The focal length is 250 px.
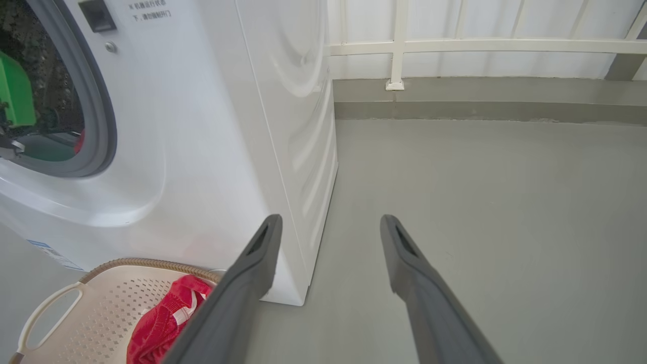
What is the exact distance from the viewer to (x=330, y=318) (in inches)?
16.49

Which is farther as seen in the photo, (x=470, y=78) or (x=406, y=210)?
(x=470, y=78)

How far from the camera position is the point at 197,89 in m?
0.172

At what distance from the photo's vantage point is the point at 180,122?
0.637 feet

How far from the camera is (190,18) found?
0.142 m

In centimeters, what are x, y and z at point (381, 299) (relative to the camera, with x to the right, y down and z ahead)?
(10.6, 20.9, 43.6)

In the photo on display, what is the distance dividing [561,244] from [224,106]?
659 mm

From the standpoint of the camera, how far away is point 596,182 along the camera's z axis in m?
0.594

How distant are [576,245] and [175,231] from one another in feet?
2.372

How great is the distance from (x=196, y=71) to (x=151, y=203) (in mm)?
205

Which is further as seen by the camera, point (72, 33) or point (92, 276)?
point (92, 276)

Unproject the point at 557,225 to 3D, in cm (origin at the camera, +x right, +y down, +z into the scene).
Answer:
(51.1, 9.5, 51.4)

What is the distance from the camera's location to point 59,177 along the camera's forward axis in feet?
1.042

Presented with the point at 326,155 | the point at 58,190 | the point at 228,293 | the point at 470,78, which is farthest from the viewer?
the point at 470,78

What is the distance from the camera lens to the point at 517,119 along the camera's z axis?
2.726ft

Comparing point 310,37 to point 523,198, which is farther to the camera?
point 523,198

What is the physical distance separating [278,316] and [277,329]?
0.069ft

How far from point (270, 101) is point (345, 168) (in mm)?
498

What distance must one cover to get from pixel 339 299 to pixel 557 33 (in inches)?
43.36

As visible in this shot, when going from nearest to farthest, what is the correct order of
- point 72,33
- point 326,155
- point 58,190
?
point 72,33 → point 58,190 → point 326,155

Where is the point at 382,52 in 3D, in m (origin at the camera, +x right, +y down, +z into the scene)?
(0.207, -0.439, 0.832)

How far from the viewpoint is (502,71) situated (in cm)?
93.4

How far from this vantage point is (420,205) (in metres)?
0.594
